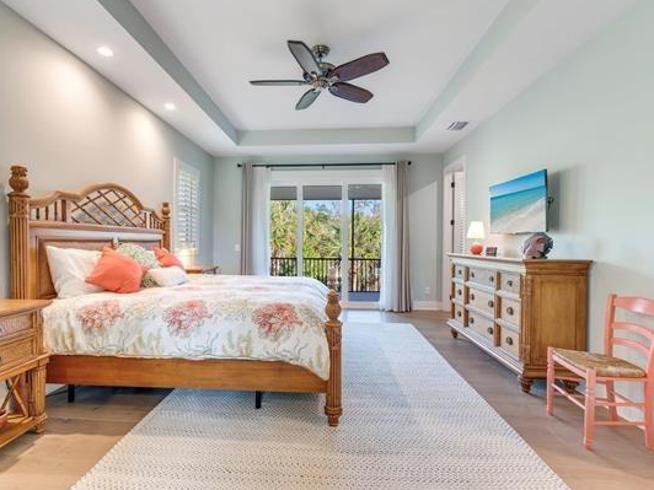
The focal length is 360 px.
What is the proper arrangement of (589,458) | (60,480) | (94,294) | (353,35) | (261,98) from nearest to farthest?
1. (60,480)
2. (589,458)
3. (94,294)
4. (353,35)
5. (261,98)

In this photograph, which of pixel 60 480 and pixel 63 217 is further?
pixel 63 217

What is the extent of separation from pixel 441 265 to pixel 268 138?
3.75 metres

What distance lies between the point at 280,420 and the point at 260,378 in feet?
1.06

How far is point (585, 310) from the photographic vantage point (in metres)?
3.05

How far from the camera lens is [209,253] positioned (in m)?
6.51

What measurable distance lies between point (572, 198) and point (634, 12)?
1.34 m

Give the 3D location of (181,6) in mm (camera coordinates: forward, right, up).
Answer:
(2742, -1148, 1868)

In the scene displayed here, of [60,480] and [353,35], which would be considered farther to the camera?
[353,35]

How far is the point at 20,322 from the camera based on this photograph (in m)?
1.98

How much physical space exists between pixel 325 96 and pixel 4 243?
3624 millimetres

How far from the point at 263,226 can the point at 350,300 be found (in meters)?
2.12

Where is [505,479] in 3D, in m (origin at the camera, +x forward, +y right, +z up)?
(1.92, 0.91, -1.21)

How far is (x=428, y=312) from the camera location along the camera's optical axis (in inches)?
248

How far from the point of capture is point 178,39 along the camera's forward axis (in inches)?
126

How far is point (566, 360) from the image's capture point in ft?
8.12

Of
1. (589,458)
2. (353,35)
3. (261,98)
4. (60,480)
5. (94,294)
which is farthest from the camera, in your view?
(261,98)

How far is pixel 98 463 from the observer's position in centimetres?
187

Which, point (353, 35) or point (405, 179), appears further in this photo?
point (405, 179)

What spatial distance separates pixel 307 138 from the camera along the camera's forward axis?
5.91 meters

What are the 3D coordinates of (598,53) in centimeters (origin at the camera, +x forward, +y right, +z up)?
(293, 207, 147)

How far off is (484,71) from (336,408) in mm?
3246

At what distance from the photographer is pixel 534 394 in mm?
3037
